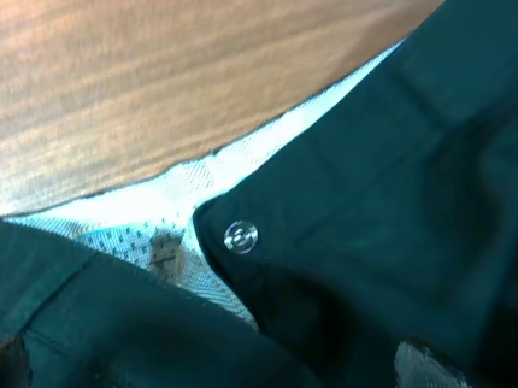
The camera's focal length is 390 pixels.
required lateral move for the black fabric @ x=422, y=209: Right.
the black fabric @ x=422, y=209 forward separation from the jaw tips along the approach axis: 8.8 cm.
